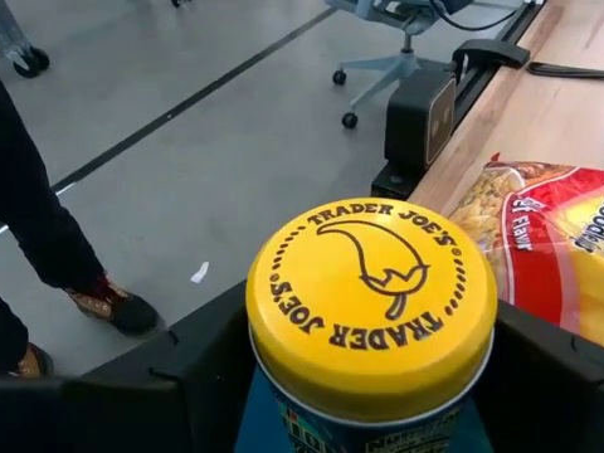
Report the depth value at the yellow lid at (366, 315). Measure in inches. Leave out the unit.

3

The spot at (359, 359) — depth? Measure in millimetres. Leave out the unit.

64

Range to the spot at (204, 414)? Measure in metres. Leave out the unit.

0.07

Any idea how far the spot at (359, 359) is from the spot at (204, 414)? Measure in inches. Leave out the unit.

1

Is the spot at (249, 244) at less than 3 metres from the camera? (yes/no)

yes

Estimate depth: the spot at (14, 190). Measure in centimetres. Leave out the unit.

76

